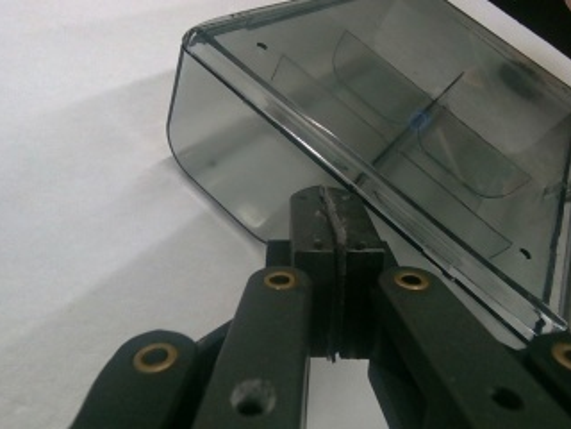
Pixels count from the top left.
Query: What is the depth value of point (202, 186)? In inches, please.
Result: 5.5 in.
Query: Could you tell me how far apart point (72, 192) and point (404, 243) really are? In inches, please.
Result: 3.9 in.
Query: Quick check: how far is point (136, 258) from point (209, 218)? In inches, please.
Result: 1.1 in.
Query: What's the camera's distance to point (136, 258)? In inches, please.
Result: 4.6 in.
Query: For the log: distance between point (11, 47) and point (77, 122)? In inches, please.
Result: 1.7 in.
